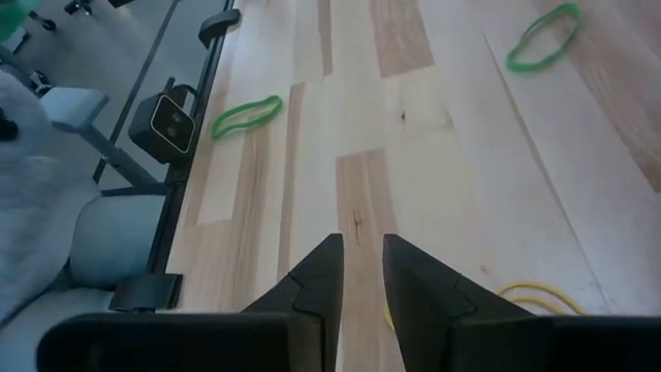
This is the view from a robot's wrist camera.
- How far from pixel (554, 26) is pixel (449, 196)? Answer in cm.
- 17.0 cm
- Can you tell me which is farther away, pixel (520, 220) or pixel (468, 123)?
- pixel (468, 123)
- Looking at this photo, what's the depth of pixel (585, 211)? Answer in cm.
- 19.0 cm
- Please tell me the depth of pixel (417, 149) as seen from the camera. Answer in cm.
- 24.7 cm
- Along the optical axis, what's the offset from pixel (449, 196) to pixel (554, 26)? Answer in cm.
- 4.0 cm
